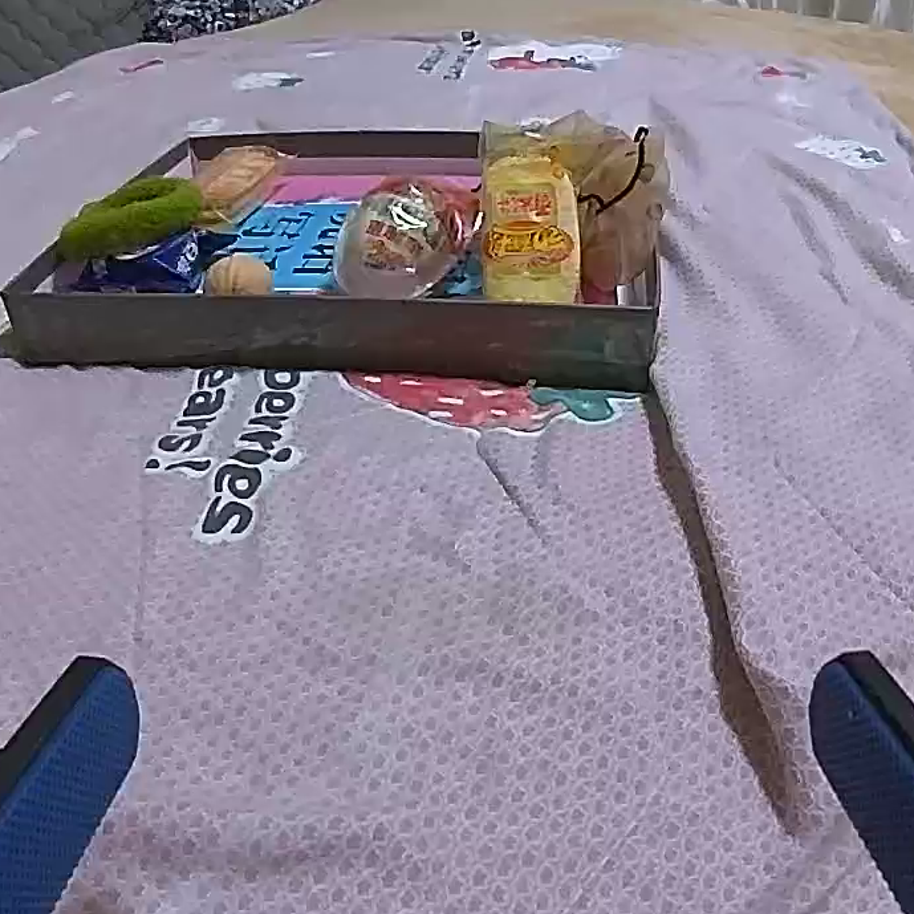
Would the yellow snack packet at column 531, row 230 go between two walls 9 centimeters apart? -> yes
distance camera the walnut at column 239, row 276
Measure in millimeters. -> 347
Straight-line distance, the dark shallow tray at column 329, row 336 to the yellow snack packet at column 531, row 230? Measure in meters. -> 0.09
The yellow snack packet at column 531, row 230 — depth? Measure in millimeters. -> 325
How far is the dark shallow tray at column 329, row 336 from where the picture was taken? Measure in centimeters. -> 33
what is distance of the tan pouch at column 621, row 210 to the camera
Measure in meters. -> 0.34
